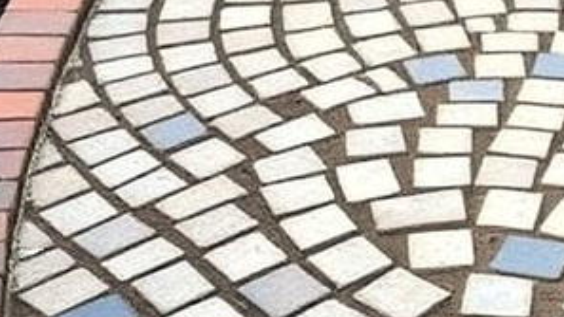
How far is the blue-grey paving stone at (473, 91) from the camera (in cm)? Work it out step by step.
Edge pixels: (449, 91), (504, 91)
Physical size ≈ 13.1 cm
Apparent size = 504 - 449 = 55 px
Focal length ≈ 1720 px
Depth = focal length * physical size / apparent size = 1720 * 13.1 / 55 = 409.7 cm
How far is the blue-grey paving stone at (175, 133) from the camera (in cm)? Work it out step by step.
Edge pixels: (149, 143), (201, 122)
Physical size ≈ 13.1 cm
Apparent size = sqrt((201 - 149)^2 + (143 - 122)^2) = 56 px
Depth = focal length * physical size / apparent size = 1720 * 13.1 / 56 = 402.4 cm
